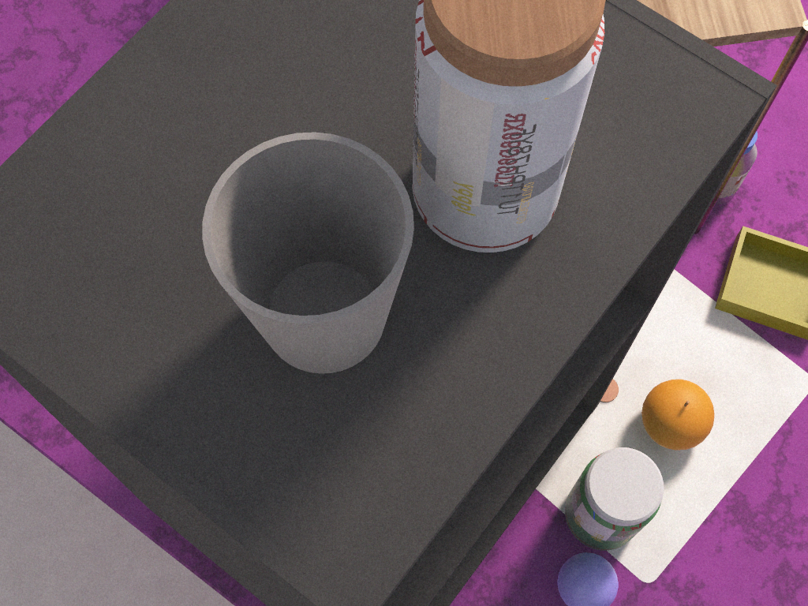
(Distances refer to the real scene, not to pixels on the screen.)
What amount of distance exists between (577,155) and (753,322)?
59.8 centimetres

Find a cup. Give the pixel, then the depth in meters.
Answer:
(311, 245), 0.485 meters

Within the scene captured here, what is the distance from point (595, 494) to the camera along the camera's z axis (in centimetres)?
88.1

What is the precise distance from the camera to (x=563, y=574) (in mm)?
937

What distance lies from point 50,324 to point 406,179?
170mm

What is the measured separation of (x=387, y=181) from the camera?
0.419 meters

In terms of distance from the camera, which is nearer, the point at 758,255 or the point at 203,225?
the point at 203,225

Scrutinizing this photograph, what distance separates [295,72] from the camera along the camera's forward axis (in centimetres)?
53.8

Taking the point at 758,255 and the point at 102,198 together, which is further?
the point at 758,255

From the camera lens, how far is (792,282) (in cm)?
107.1

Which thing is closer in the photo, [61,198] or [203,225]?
[203,225]

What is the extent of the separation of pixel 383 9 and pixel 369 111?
5.8cm

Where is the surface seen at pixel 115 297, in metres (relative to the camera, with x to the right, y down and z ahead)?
(-0.126, -0.002, 0.495)

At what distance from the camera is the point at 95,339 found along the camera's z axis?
1.602 ft

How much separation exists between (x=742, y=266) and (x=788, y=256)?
4.5 cm

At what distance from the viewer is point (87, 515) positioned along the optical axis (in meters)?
1.926

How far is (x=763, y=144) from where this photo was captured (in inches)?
44.45

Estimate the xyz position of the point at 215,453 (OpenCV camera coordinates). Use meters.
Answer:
(-0.078, 0.062, 0.470)
